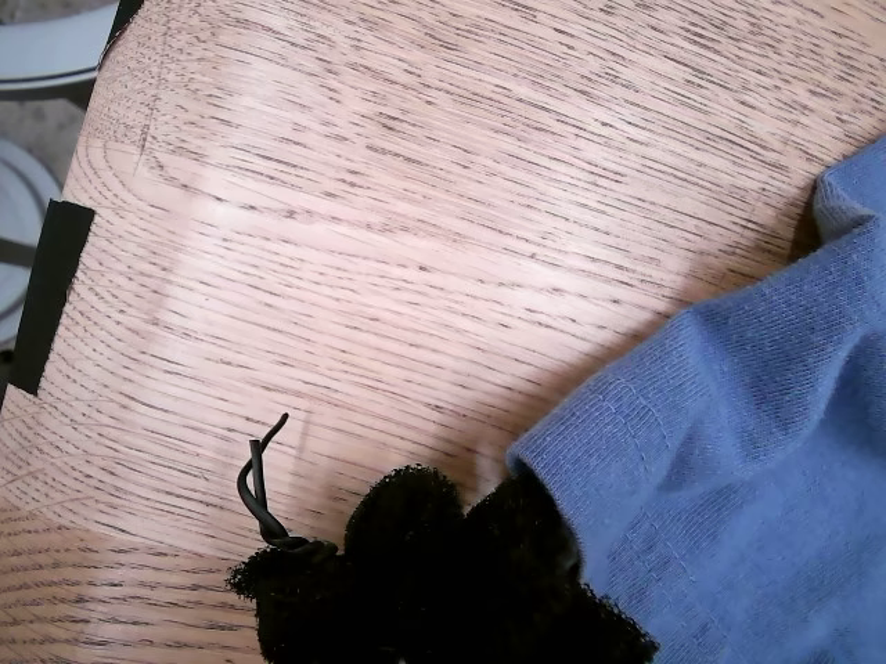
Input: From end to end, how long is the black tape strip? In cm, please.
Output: Roughly 3.2 cm at its longest.
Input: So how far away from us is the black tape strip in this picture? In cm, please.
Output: It's roughly 8.1 cm from the lens.
